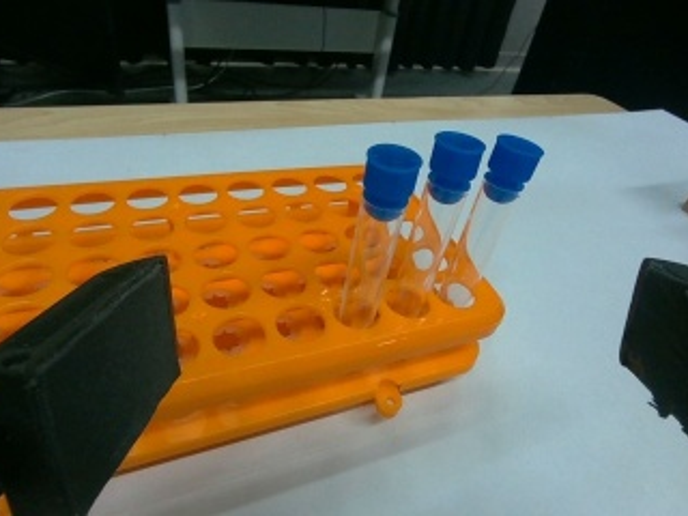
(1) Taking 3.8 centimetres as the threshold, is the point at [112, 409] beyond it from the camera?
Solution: yes
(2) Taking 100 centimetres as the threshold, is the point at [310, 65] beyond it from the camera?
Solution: yes
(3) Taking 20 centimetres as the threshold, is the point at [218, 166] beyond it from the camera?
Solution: yes
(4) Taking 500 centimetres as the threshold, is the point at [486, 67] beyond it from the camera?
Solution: no
